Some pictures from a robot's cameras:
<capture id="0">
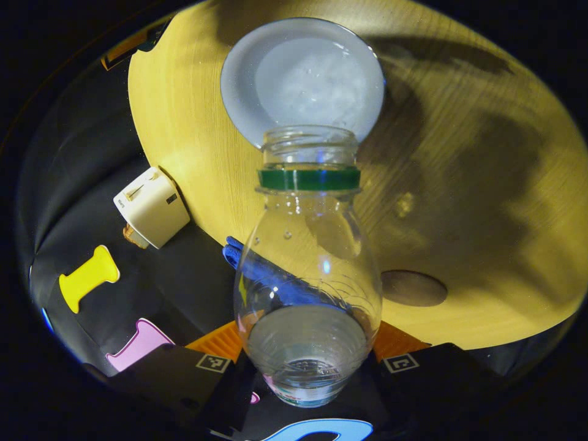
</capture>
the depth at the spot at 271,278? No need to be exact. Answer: 72 millimeters
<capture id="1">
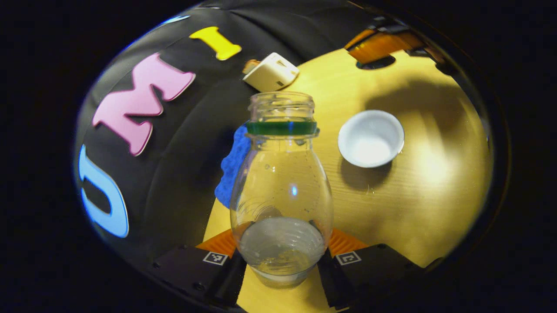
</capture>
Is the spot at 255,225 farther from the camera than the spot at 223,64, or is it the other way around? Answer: the spot at 223,64
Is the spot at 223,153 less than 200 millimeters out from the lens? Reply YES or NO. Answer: NO
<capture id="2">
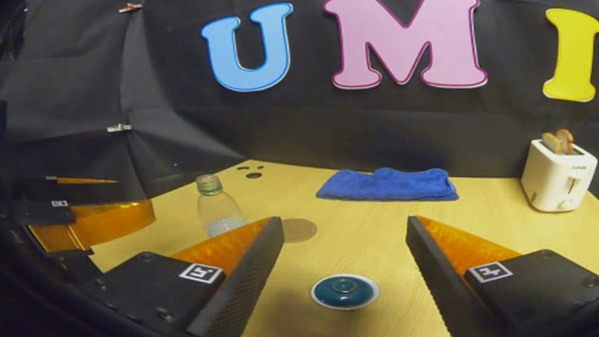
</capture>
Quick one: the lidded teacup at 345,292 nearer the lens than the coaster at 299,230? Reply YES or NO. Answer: YES
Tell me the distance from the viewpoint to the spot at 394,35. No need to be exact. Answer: 483 millimeters
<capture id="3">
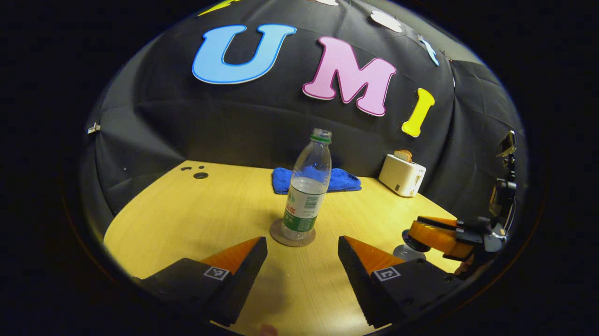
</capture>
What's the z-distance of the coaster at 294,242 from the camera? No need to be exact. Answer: 267 millimeters
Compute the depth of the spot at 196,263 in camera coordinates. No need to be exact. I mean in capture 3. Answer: 67 millimeters
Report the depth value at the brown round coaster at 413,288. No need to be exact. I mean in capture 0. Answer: 168 millimeters
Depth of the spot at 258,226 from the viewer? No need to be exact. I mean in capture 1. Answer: 67 millimeters
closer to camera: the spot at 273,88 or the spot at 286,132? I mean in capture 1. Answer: the spot at 286,132
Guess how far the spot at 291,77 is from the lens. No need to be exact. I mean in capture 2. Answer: 657 millimeters
